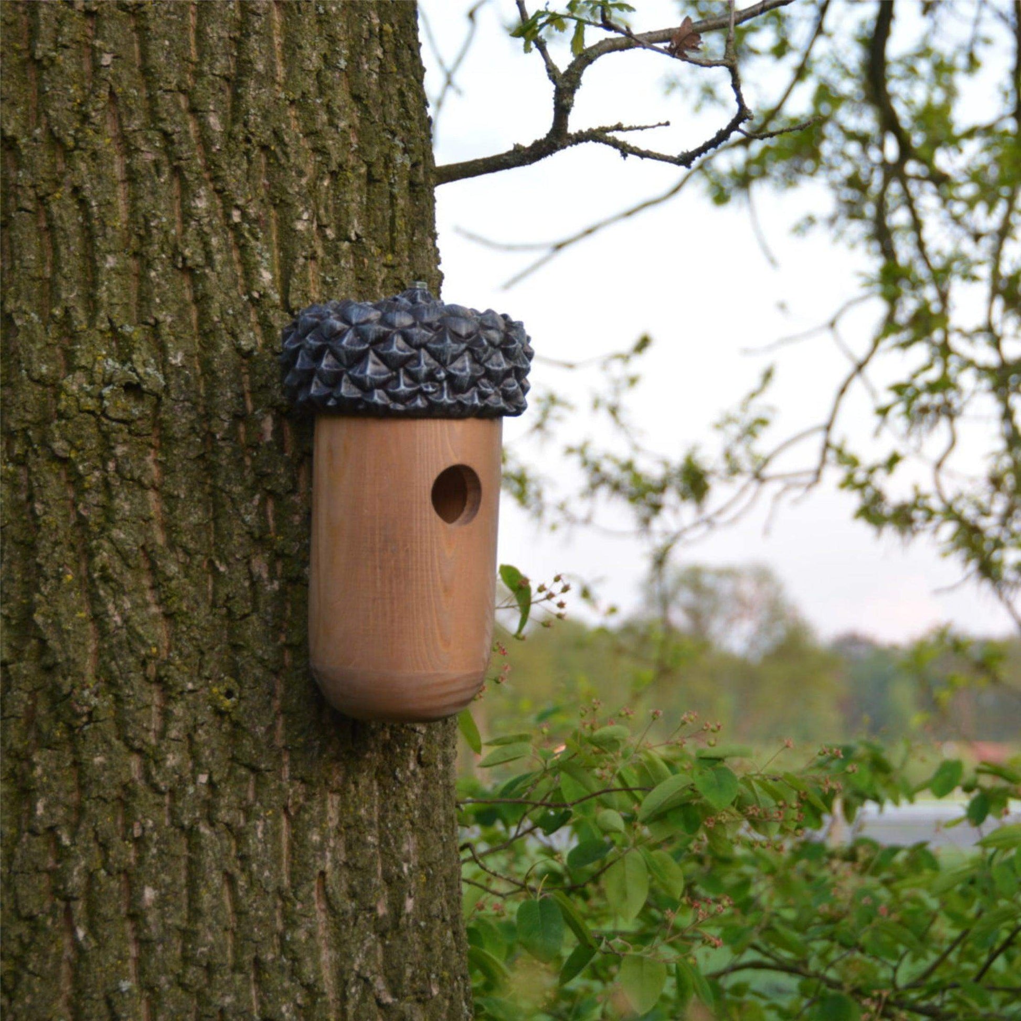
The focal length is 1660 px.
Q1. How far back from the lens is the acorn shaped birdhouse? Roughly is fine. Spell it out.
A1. Ninety-three centimetres

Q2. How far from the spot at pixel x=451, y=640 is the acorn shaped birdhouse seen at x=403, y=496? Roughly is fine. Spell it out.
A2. Nine centimetres

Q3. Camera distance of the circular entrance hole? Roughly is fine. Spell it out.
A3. One hundred centimetres

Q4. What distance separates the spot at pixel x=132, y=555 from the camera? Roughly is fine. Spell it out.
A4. Ninety-five centimetres

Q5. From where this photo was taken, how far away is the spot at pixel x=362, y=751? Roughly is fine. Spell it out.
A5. Ninety-nine centimetres

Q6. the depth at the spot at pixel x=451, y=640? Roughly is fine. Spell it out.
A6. Ninety-four centimetres

